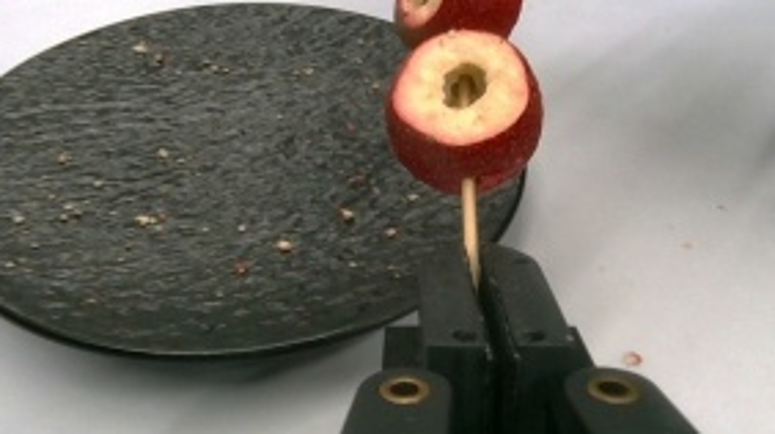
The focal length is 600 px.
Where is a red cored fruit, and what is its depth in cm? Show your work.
Position in the image: (465, 94)
Opposite edges: (388, 111), (542, 111)
Size in the image = 542 - 388 = 154 px
Real size: about 2.5 cm
Depth = focal length * real size / size in the image = 600 * 2.5 / 154 = 9.7 cm
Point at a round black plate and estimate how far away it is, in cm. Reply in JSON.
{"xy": [180, 212], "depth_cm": 20.8}
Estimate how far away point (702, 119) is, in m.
0.29
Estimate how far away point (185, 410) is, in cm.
16.9
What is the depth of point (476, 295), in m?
0.09
